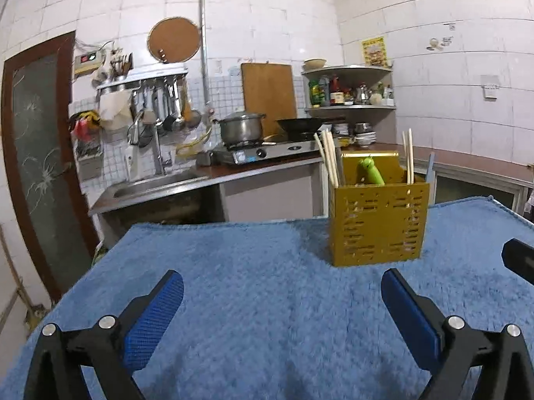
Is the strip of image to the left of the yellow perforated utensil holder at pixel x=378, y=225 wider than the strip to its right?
yes
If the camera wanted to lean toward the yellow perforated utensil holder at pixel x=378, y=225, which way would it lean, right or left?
right
